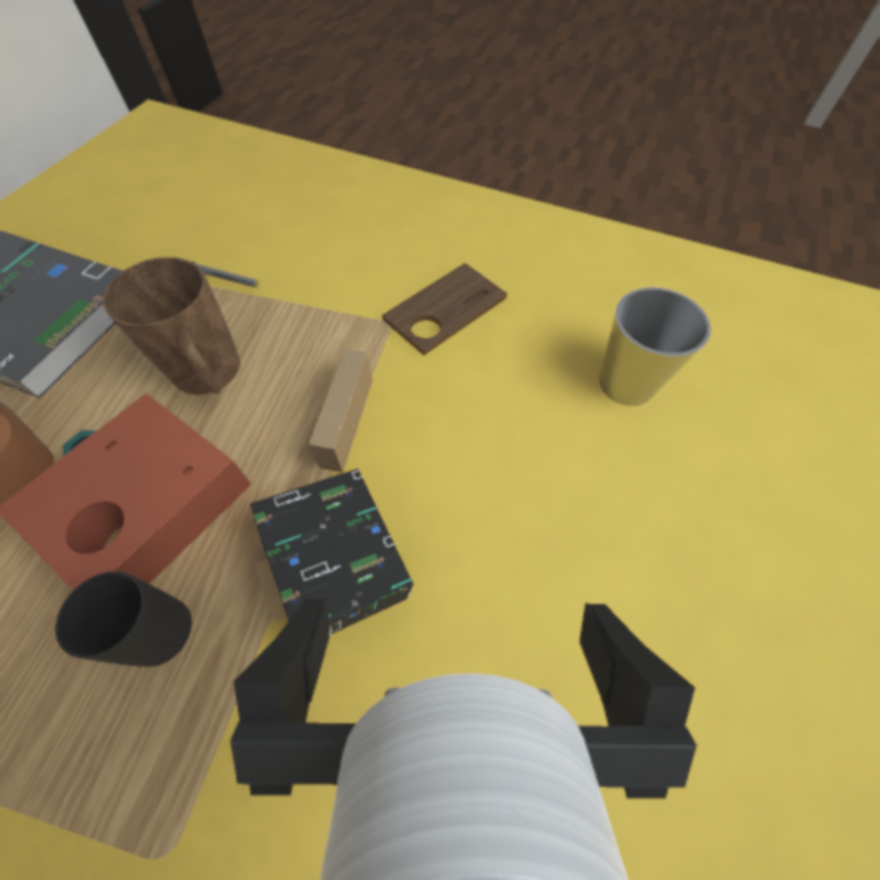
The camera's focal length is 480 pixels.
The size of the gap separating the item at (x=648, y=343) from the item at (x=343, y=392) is 21 cm.
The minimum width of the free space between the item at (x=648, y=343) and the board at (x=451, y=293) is 13 cm.
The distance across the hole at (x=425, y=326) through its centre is 3 cm.
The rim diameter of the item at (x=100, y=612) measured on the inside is 5 cm.
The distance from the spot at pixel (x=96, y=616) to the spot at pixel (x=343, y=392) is 23 cm.
